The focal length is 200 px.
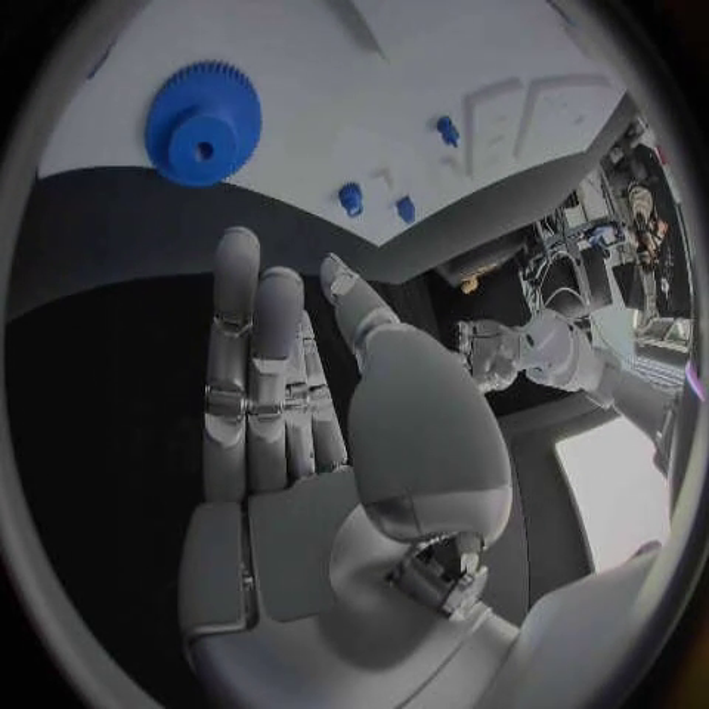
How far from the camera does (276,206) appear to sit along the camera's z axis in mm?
155

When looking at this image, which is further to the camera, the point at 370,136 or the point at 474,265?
the point at 474,265

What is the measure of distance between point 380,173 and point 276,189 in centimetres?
9.5

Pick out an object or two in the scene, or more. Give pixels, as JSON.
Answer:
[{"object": "gear", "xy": [203, 123]}]

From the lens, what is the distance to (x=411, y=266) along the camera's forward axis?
1.795 ft

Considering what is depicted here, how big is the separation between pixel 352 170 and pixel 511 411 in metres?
2.98

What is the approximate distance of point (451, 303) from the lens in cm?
230.3

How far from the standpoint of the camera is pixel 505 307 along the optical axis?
2001 millimetres

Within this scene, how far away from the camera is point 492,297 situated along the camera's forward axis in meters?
2.06

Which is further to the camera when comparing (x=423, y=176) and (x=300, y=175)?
(x=423, y=176)

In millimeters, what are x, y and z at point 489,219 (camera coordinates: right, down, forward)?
(314, -242, 338)

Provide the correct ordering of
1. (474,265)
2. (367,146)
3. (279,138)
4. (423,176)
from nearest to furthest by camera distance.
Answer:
(279,138) → (367,146) → (423,176) → (474,265)

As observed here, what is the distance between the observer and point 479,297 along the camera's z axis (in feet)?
6.98

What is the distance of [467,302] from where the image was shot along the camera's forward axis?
2199mm

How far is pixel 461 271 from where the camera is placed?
124.1 cm

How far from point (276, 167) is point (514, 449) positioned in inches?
108.77

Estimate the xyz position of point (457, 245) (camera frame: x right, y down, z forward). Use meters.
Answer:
(0.303, -0.244, 0.476)

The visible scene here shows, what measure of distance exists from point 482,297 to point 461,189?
2466mm
